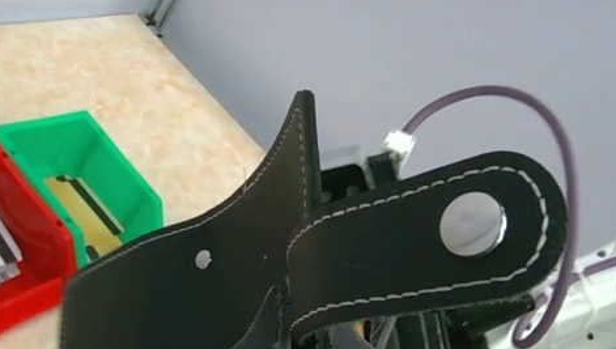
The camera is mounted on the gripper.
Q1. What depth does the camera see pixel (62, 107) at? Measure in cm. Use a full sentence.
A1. The camera sees pixel (62, 107) at a depth of 75.0 cm.

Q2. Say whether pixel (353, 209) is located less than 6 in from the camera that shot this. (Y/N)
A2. Y.

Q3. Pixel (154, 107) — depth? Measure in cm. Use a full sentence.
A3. Pixel (154, 107) lies at roughly 86.5 cm from the camera.

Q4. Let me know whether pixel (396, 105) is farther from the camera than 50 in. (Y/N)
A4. N.

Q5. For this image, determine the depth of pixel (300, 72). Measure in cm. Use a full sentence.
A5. The camera sees pixel (300, 72) at a depth of 97.5 cm.

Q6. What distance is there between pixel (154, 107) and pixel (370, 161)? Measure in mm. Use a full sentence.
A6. The Euclidean distance from pixel (154, 107) to pixel (370, 161) measures 583 mm.

